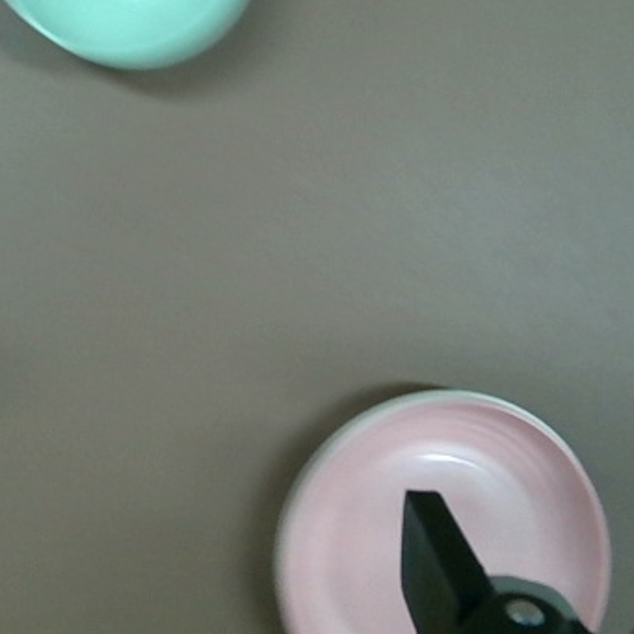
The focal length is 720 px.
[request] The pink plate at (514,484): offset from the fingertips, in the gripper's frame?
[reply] right by 7.0 inches / down by 3.9 inches / forward by 10.3 inches
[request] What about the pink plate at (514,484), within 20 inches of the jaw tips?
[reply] yes
